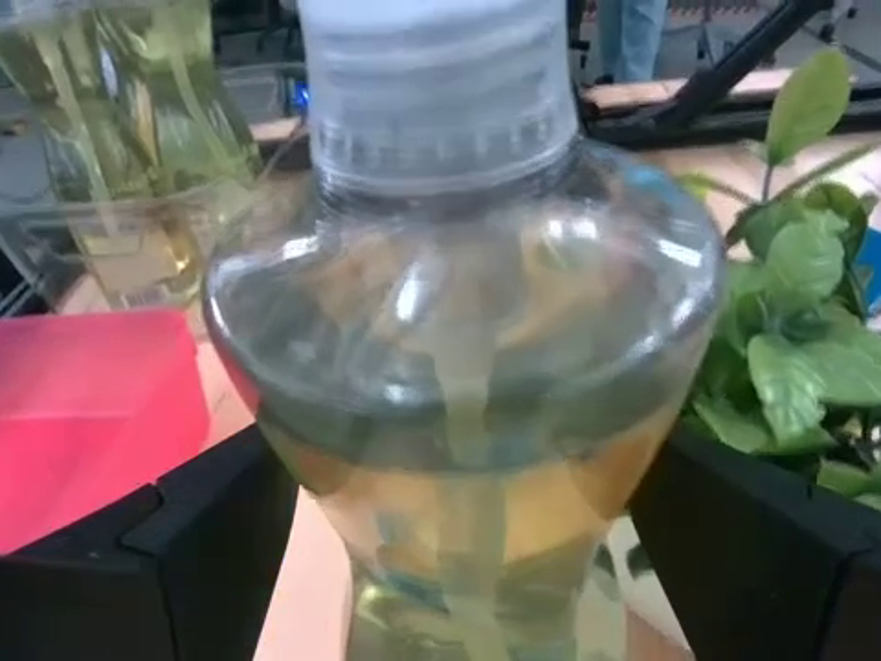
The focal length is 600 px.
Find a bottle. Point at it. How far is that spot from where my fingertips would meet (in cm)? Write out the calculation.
Where the fingertips would meet: pixel (463, 440), depth: about 11.0 cm
Bottle: pixel (153, 162), depth: about 38.6 cm
Ahead = object depth - fingertip depth = 38.6 - 11.0 = 27.6 cm
Right of the fingertips: about -17.6 cm
Down from the fingertips: about -13.2 cm
Straight-line distance = sqrt(ahead^2 + right^2 + down^2) = sqrt(27.6^2 + (-17.6)^2 + (-13.2)^2) = 35.3 cm
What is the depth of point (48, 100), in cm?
34.6
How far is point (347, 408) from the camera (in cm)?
7.0
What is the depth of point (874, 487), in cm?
11.5
